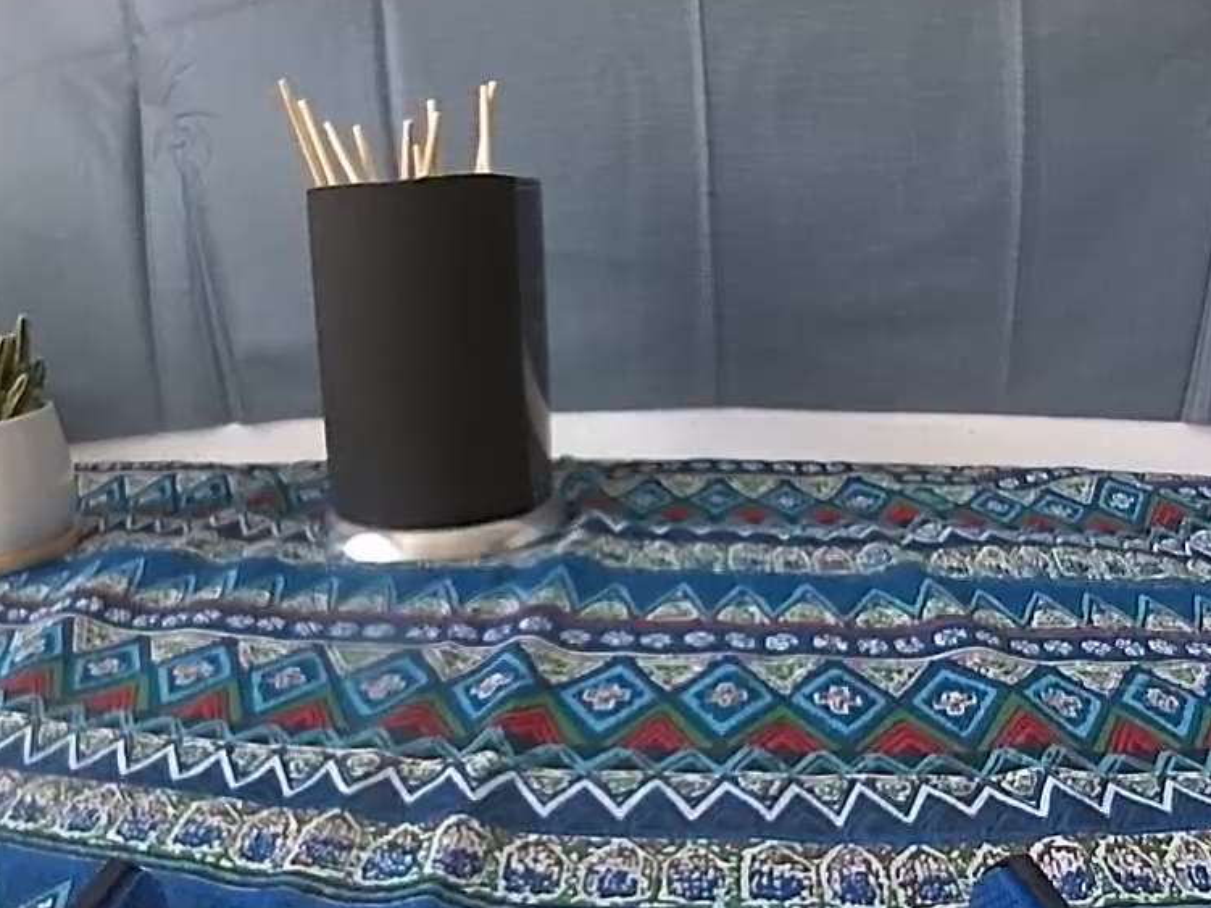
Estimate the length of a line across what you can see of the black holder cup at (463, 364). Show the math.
True span ≈ 10.0 cm
Endpoints: (320, 372), (545, 360)
Span in the image = √((545 − 320)² + (372 − 360)²) = 225 px
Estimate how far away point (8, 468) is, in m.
0.422
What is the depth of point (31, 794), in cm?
25.5
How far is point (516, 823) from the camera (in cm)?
24.4
